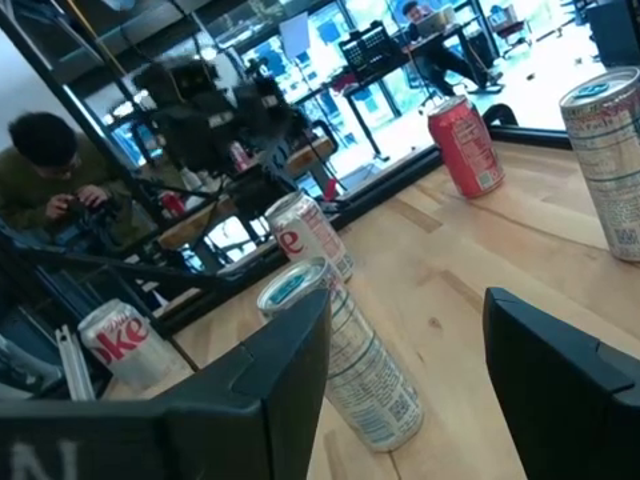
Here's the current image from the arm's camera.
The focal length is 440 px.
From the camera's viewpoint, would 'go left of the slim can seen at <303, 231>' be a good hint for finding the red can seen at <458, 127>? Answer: No.
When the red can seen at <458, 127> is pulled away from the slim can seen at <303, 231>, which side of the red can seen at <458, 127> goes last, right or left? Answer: Left.
